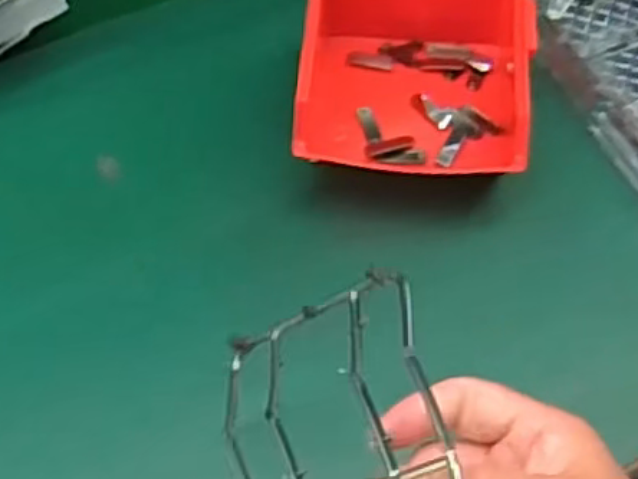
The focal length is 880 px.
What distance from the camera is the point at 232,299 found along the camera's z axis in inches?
18.09

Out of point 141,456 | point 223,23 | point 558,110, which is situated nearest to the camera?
point 141,456

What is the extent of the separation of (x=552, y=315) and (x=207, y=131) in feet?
0.725

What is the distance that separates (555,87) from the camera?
0.522 meters

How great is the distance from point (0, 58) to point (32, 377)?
0.226 m

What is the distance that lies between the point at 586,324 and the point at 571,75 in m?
0.161

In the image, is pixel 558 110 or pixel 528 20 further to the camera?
pixel 558 110

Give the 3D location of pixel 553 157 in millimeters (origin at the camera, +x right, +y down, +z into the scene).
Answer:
(135, -47, 503)

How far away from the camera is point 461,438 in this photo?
1.150ft

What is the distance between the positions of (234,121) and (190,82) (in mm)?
45

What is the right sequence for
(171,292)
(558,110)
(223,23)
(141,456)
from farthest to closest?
1. (223,23)
2. (558,110)
3. (171,292)
4. (141,456)

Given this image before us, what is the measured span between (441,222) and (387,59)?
0.115 metres

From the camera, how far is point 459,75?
0.536 m

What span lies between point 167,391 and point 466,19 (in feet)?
0.929

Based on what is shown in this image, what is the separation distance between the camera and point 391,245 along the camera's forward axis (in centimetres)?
47.5

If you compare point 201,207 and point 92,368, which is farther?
point 201,207

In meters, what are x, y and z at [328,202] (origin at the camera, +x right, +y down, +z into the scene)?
(0.005, -0.021, 0.493)

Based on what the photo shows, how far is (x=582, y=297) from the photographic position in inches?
17.92

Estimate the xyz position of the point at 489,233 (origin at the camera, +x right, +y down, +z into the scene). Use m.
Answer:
(0.093, -0.003, 0.481)

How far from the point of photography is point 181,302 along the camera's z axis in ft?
1.508

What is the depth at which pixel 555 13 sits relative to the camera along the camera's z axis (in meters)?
0.554

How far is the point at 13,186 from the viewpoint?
49.6 centimetres

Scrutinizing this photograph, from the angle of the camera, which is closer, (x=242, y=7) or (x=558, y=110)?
(x=558, y=110)
